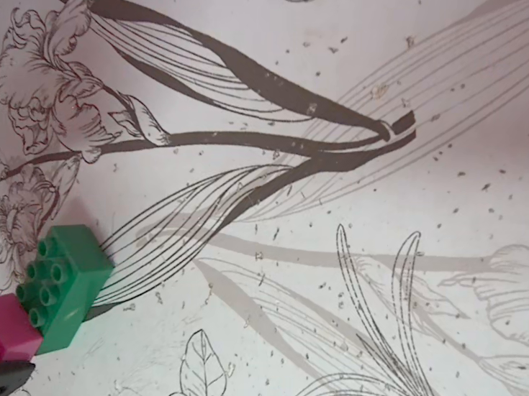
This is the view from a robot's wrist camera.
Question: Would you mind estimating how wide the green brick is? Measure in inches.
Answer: 1.5

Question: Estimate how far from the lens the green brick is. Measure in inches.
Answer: 9.7

